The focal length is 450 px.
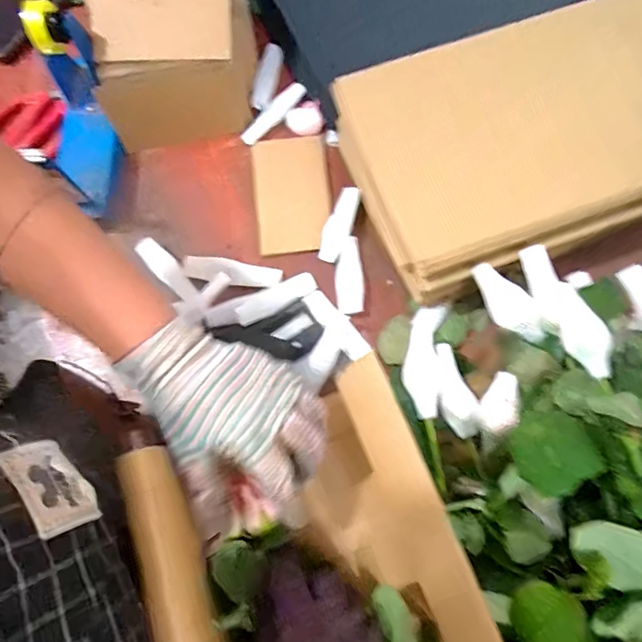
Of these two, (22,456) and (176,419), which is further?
(176,419)

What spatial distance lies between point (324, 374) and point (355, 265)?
0.381 feet

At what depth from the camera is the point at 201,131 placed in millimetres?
547

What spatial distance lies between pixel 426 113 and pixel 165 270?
0.335 metres

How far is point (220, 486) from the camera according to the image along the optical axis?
0.288 meters

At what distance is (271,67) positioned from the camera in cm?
53.6

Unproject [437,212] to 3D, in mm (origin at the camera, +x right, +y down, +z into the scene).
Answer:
(155, -145, 604)

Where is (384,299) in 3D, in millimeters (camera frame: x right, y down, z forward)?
(67, -22, 478)

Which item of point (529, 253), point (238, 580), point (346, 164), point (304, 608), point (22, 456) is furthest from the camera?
point (346, 164)

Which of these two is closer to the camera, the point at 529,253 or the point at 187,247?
the point at 529,253

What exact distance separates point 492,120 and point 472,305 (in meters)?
0.229

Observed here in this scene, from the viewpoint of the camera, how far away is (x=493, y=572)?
356 mm

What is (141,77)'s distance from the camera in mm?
471

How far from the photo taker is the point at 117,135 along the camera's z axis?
20.50 inches

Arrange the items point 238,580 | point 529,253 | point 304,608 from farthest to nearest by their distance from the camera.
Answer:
point 529,253 → point 238,580 → point 304,608

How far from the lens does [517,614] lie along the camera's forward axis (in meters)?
0.307

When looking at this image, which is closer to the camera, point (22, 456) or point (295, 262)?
point (22, 456)

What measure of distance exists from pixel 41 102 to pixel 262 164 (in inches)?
10.99

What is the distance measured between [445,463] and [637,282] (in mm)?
240

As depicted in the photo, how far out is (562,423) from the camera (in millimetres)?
340

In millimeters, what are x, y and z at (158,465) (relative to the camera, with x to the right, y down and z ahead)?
(-100, 89, 280)

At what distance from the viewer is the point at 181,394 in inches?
11.44

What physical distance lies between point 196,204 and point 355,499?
1.150ft
